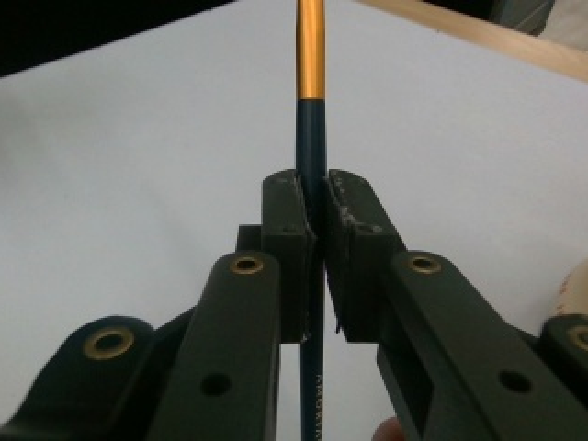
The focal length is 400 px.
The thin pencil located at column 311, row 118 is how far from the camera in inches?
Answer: 3.6 in
